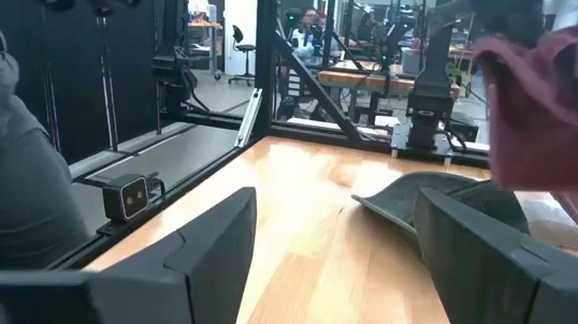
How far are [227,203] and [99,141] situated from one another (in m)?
2.843

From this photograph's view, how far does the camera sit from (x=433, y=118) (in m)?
0.716

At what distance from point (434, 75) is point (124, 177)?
58.1 cm

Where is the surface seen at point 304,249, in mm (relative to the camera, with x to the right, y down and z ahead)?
(19, 106, 422)

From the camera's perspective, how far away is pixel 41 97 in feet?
7.025

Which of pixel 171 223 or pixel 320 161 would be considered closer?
pixel 171 223

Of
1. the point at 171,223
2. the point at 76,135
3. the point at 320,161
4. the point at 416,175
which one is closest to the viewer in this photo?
the point at 171,223

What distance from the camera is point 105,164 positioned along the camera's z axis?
239.7 centimetres

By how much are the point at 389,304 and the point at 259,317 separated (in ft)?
0.425

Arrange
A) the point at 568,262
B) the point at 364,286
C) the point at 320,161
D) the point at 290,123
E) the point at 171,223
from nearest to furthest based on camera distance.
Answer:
1. the point at 568,262
2. the point at 364,286
3. the point at 171,223
4. the point at 320,161
5. the point at 290,123

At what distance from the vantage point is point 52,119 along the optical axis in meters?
2.230

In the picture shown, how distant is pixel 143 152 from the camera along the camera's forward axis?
2.592 meters

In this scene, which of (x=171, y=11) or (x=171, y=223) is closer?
(x=171, y=223)

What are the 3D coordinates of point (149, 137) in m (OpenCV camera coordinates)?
(-1.147, -0.201, 2.894)

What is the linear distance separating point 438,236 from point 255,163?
0.576 metres

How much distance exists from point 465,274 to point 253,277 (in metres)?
0.320

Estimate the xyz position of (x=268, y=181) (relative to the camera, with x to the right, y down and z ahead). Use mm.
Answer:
(-35, 33, 591)

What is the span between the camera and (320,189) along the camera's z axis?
1.891ft

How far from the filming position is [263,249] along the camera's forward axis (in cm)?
41.8

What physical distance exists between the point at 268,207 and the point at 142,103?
2638 millimetres

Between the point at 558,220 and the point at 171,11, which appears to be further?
the point at 171,11

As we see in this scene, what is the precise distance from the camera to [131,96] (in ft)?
8.897

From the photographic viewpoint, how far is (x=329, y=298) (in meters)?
0.348
